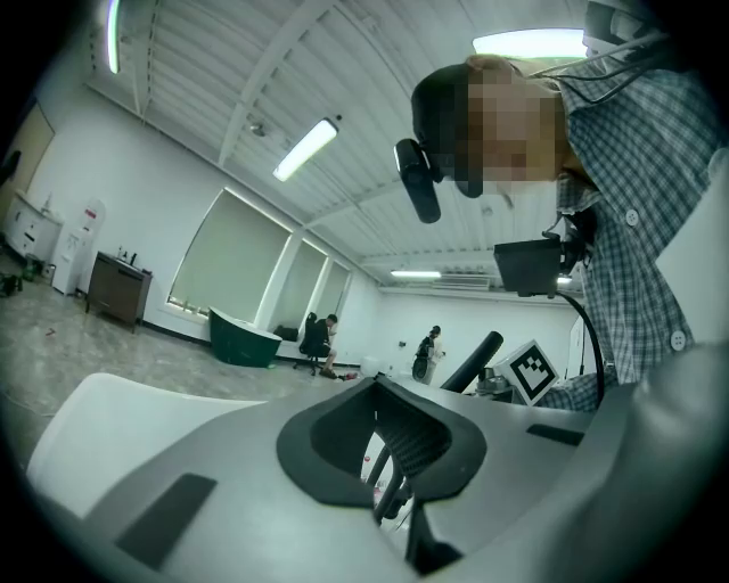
**Question:** hey which is further back, the spot at [490, 232] or the spot at [368, 158]
Return JSON.
**Answer:** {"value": "spot at [490, 232]"}

**Question:** Tell me if the spot at [367, 255] is farther away than the spot at [482, 236]. Return JSON.
**Answer:** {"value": true}

**Question:** The spot at [295, 179] and the spot at [340, 337]: which one is nearer to the camera? Return JSON.
**Answer:** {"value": "spot at [295, 179]"}

**Question:** How far into the scene is the spot at [418, 288], counting from the camera in metres? Return JSON.
**Answer:** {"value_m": 4.8}

